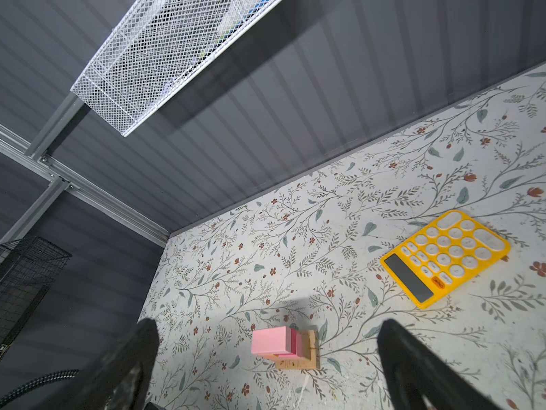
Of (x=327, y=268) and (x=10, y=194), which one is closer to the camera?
(x=327, y=268)

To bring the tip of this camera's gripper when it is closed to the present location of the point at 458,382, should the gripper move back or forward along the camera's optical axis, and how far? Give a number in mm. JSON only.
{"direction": "back", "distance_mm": 32}

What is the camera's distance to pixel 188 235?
31.98 inches

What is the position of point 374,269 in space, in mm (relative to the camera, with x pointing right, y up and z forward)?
(170, -101, 391)

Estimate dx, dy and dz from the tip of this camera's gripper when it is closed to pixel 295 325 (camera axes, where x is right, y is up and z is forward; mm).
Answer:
(42, -154, 322)

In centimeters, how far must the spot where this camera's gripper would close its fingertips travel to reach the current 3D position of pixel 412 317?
32.1

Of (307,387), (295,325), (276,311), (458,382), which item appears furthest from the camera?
(276,311)

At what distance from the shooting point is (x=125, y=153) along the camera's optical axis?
653mm

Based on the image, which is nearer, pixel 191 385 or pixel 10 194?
pixel 191 385

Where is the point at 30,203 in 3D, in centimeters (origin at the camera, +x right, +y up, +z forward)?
(-68.8, 0.5, 63.4)

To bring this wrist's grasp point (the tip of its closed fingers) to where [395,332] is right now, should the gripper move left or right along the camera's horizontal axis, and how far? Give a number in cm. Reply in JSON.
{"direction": "right", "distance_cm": 4.8}

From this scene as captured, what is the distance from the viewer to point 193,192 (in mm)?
761

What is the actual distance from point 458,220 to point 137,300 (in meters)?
0.927

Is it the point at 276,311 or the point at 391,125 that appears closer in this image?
the point at 276,311

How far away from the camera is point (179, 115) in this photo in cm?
55.6

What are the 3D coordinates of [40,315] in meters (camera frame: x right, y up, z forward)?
(-0.604, -0.269, 0.588)

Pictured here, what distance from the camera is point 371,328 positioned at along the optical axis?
349 mm

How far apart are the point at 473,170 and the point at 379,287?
0.240 m

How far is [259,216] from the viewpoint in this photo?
642 millimetres

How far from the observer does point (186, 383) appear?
48.5 cm

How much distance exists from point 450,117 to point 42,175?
3.516 feet

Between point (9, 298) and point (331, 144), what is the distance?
0.840m

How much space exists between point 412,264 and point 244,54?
0.461m

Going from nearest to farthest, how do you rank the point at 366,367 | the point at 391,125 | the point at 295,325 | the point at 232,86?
the point at 366,367, the point at 295,325, the point at 232,86, the point at 391,125

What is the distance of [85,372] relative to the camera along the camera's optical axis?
0.218 feet

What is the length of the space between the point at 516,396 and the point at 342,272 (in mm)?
227

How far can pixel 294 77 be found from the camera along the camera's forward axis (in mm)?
476
